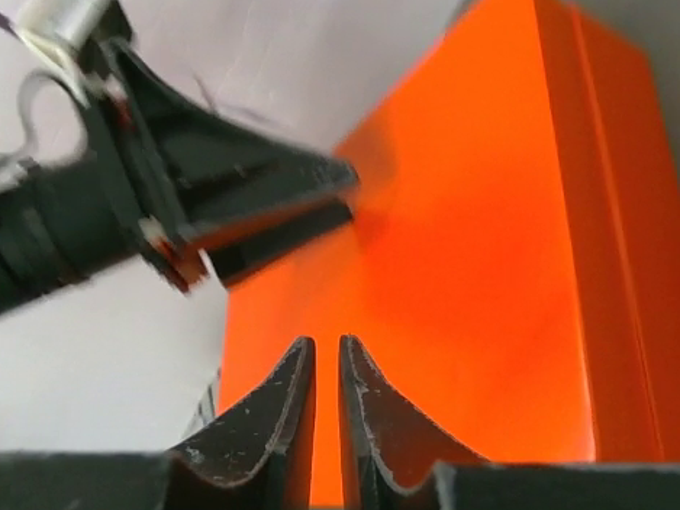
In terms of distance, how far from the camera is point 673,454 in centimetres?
16.2

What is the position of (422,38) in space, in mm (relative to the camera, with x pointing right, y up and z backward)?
(68, 178, -470)

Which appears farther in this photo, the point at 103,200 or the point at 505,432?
the point at 103,200

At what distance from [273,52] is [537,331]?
34.4 cm

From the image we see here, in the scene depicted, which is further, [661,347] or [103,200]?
[103,200]

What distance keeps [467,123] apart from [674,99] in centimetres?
8.8

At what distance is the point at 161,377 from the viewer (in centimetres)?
61.6

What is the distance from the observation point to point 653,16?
253 mm

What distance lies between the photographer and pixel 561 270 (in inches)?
6.91

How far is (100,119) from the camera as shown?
0.791ft

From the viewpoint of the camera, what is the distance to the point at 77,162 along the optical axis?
25.3 cm

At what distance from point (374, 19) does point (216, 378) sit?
0.40m

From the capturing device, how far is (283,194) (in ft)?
0.81

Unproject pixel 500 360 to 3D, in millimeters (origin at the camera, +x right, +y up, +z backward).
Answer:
(54, -35, -190)

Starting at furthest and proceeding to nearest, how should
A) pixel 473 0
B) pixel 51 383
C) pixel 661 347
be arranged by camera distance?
pixel 51 383 > pixel 473 0 > pixel 661 347

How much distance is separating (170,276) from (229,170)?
0.06 metres

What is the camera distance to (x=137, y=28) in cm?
41.3

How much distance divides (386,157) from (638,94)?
11.2cm

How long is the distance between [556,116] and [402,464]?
0.16 meters

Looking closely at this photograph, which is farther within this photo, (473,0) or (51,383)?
(51,383)

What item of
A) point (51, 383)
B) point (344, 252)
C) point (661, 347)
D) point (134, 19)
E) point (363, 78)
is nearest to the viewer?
point (661, 347)

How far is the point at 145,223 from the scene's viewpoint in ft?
0.75

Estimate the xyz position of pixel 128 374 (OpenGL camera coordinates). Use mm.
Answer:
(-225, -127, -600)
